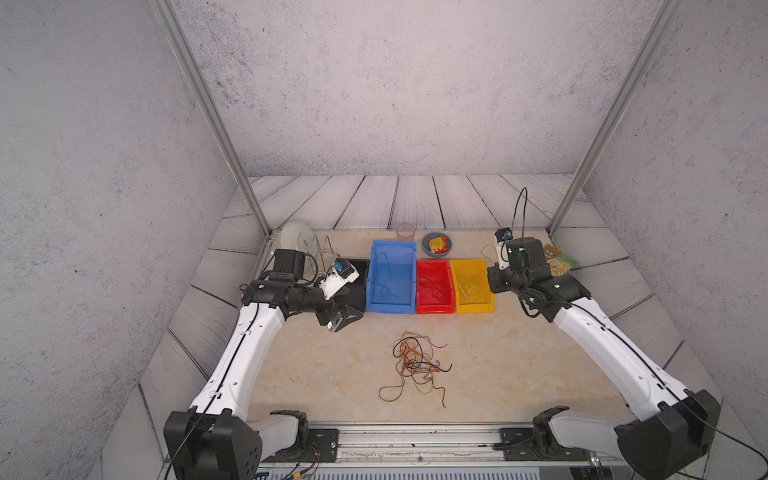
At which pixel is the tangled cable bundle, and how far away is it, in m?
(413, 352), 0.882 m
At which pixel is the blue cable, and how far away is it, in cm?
(389, 266), 110.9 cm
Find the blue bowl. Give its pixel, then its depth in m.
(432, 235), 1.168 m
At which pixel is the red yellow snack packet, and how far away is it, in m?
(439, 245), 1.136 m
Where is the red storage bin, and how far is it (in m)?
(434, 296), 1.031 m
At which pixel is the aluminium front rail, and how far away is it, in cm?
(463, 446), 75.6 cm
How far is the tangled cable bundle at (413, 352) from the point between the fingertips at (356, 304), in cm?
25.6
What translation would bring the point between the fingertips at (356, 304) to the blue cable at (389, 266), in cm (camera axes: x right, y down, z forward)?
7.8, -7.9, 35.6
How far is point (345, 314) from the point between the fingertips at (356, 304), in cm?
9.8
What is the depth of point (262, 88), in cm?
86.1
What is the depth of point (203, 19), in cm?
73.9
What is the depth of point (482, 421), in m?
0.790
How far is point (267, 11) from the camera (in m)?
0.731
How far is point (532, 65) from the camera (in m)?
0.820
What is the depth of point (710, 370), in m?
0.653
